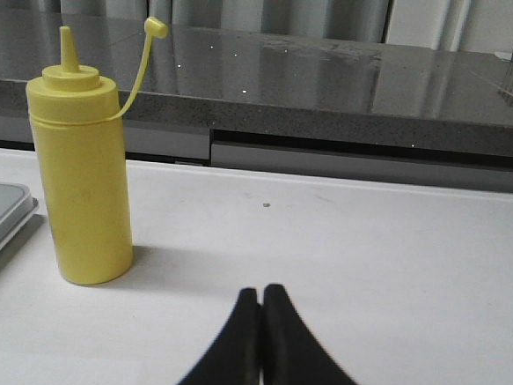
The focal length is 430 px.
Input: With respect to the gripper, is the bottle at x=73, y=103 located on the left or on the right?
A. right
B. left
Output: B
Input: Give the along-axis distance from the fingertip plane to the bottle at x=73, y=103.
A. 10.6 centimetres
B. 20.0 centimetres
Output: B
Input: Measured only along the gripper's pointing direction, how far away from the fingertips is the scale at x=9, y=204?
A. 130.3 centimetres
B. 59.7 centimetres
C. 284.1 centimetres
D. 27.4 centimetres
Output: D
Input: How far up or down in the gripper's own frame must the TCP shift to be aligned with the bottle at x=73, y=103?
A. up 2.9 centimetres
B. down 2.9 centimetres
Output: A
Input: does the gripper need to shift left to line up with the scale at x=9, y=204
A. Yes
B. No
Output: A
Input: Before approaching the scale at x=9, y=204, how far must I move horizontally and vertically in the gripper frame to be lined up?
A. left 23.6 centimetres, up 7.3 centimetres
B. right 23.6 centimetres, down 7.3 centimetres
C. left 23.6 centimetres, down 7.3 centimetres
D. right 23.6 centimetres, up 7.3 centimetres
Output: C
